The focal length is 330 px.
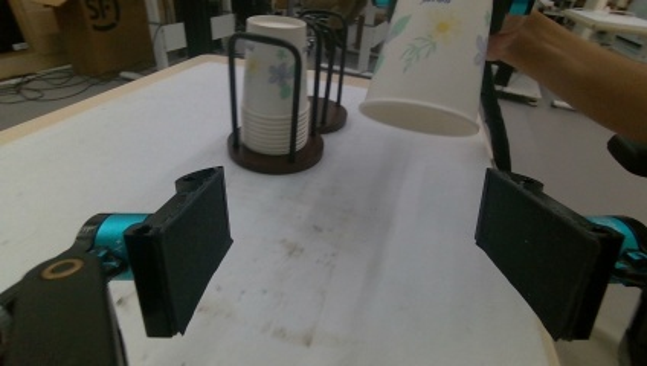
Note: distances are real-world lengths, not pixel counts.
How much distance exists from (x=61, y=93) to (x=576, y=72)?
249.6 cm

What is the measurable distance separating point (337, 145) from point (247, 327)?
0.846 ft

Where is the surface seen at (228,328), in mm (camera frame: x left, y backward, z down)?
(57, -197, 87)

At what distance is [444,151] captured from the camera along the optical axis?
0.429 metres

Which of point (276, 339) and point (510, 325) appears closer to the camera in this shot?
point (276, 339)

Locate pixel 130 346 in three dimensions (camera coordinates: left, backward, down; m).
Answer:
(0.107, -0.182, 0.091)

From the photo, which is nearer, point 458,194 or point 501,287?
point 501,287

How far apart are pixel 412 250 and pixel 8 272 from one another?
0.925ft

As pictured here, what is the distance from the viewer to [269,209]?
0.294m

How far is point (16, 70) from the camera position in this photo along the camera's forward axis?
209.1 centimetres

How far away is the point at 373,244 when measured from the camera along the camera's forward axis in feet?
0.883

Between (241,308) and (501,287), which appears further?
(501,287)

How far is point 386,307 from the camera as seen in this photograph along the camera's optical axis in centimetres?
22.0

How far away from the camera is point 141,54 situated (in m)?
2.385

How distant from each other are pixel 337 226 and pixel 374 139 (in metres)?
0.188

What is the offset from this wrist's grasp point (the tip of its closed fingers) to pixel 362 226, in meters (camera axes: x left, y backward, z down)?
(-0.024, -0.173, 0.030)

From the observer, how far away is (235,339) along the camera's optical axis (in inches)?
7.54

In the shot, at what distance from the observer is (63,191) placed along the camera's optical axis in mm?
284

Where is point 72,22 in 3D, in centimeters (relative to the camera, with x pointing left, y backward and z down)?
(159.9, -209.1, -102.6)

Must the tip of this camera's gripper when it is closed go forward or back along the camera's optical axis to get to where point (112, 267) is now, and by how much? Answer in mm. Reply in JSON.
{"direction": "back", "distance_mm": 46}

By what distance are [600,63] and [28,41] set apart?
9.585 ft

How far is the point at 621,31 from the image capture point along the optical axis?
2.398 m

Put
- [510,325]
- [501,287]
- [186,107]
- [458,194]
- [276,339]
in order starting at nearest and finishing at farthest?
[276,339]
[510,325]
[501,287]
[458,194]
[186,107]

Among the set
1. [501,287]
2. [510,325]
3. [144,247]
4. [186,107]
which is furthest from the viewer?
[186,107]

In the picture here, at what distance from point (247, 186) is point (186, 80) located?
0.330 metres

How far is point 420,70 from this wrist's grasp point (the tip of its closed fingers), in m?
0.092

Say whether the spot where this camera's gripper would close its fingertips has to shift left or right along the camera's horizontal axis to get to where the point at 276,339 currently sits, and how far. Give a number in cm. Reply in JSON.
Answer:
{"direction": "left", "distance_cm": 3.7}
